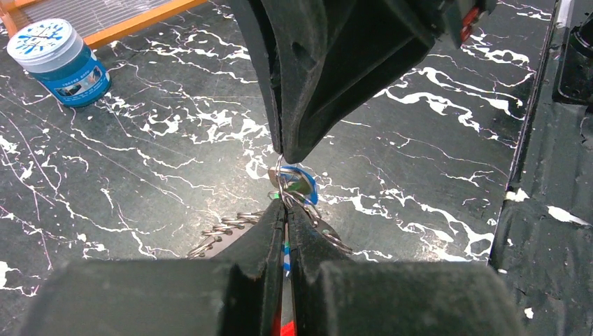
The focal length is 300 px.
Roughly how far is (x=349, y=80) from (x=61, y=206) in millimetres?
299

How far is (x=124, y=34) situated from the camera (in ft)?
1.260

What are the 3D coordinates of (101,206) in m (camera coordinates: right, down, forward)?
(-0.176, 0.033, 0.278)

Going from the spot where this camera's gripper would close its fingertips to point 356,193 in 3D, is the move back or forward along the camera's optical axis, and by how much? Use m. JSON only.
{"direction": "forward", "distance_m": 0.117}

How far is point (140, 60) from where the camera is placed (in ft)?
1.258

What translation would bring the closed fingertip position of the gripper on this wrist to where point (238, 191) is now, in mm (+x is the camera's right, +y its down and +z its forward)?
(-45, 1, 127)

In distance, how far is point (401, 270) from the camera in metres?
0.032

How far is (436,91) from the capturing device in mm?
321

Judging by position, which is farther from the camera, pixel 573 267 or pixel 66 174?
pixel 66 174

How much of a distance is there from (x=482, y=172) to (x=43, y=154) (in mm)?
437

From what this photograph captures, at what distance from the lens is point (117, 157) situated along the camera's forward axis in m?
0.306

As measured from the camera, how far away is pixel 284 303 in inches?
8.81

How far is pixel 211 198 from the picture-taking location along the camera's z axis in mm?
274

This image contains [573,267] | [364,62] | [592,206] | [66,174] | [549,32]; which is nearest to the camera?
[364,62]

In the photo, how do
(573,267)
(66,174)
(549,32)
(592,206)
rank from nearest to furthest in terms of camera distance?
(573,267) → (592,206) → (66,174) → (549,32)

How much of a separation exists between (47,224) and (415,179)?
1.103 feet

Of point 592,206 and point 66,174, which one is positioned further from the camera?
point 66,174

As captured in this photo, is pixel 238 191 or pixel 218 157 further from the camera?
pixel 218 157

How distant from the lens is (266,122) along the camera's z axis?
0.315 meters

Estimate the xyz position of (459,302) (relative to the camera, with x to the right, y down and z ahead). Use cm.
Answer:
(1.7, 1.3, 3.0)

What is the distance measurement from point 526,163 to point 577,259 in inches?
3.40

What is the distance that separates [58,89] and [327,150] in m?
0.296

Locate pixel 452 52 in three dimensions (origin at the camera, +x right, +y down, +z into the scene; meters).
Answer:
(0.189, -0.139, 0.350)

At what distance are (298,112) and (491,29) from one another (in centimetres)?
38.7

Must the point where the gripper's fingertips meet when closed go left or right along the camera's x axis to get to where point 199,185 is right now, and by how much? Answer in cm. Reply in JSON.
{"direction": "left", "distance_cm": 8.3}

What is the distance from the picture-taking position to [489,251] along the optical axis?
0.763ft

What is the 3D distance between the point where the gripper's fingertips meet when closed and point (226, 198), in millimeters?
135
